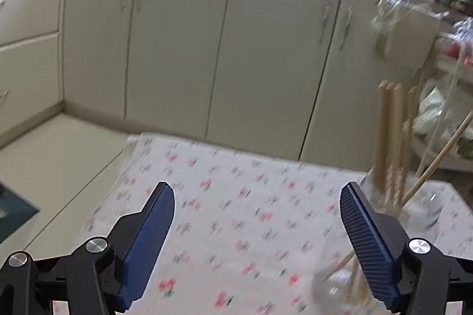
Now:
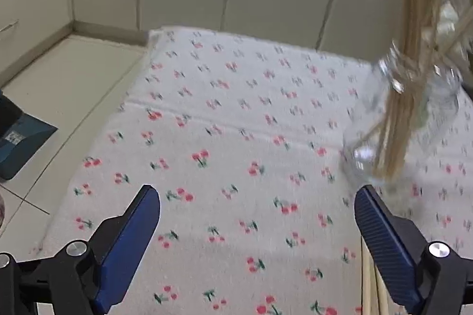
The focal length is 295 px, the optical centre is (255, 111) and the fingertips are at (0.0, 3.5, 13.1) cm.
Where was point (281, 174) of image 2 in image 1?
[249, 304]
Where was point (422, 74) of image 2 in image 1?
[395, 206]
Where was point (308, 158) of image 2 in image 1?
[278, 287]
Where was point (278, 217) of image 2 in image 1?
out of view
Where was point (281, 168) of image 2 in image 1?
[249, 299]
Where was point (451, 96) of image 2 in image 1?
[432, 216]
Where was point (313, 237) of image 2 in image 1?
out of view
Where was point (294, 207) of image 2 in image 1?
out of view
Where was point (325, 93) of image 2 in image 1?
[301, 212]
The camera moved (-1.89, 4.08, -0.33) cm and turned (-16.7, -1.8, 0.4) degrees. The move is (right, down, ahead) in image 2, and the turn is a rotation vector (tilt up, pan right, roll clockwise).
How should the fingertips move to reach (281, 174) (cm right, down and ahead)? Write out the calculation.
In image 1: (249, 304)
Lens distortion: too large to triangulate
Estimated depth ≈ 24.1 cm
Right of the camera = (x - centre x) · depth / focal length = (281 - 255) · 24.1 / 295 = 2.1 cm
Down from the camera = (y - centre y) · depth / focal length = (174 - 111) · 24.1 / 295 = 5.1 cm
Offset = (right, down, depth) - fingertips = (2.1, 5.1, 24.1) - (0.0, 3.5, 13.1) = (2.1, 1.6, 11.0) cm
Is that point where the fingertips would close? no
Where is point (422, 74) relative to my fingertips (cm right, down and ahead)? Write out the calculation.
In image 1: (395, 206)
Lens distortion: too large to triangulate
Estimated depth ≈ 18.8 cm
Right of the camera ≈ 12.1 cm
Down from the camera ≈ -2.7 cm
Offset = (right, down, depth) - fingertips = (12.1, -2.7, 18.8) - (0.0, 3.5, 13.1) = (12.1, -6.2, 5.7) cm
Is that point where the fingertips would close? no
